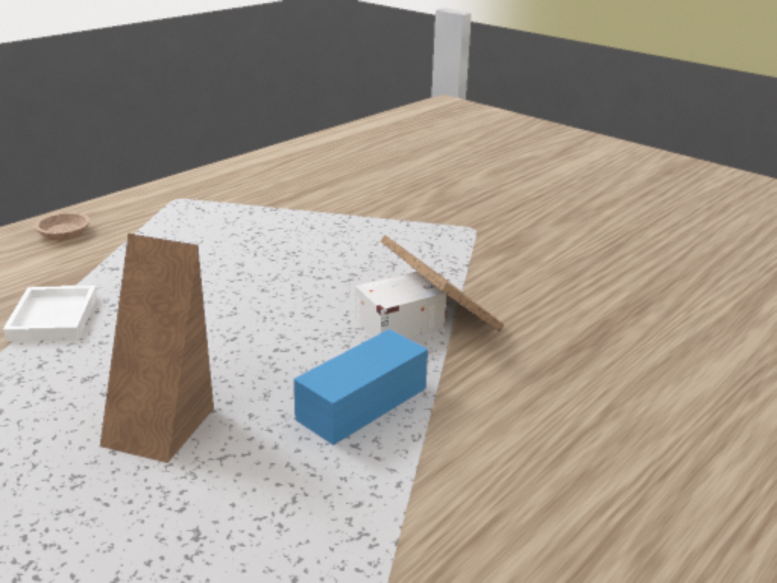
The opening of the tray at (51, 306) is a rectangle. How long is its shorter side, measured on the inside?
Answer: 0.049 meters
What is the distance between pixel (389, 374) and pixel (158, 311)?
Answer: 0.160 meters
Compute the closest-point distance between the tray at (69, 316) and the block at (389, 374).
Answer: 0.208 meters
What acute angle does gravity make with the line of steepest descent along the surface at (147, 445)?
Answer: 26°
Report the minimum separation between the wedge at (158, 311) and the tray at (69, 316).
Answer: 0.105 meters
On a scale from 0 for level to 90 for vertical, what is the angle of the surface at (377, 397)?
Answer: 90°
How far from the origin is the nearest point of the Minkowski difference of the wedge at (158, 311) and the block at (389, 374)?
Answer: 0.060 meters
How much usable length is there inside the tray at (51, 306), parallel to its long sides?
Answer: 0.062 meters
